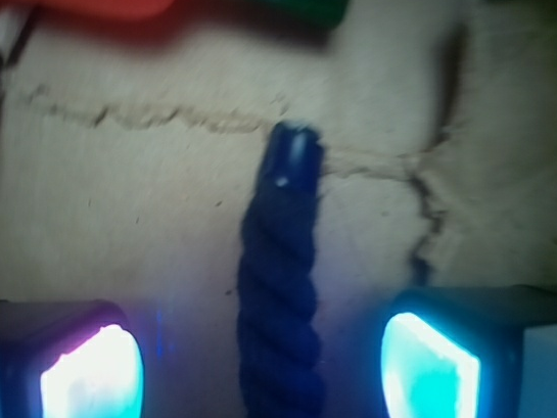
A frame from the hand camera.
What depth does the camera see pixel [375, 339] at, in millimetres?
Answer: 78 mm.
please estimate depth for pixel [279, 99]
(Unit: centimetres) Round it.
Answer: 8 cm.
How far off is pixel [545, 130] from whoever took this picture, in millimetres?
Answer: 81 mm.
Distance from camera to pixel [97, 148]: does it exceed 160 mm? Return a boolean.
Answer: False
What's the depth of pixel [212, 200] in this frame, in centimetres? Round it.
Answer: 8 cm.
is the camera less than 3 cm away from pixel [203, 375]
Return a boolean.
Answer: False
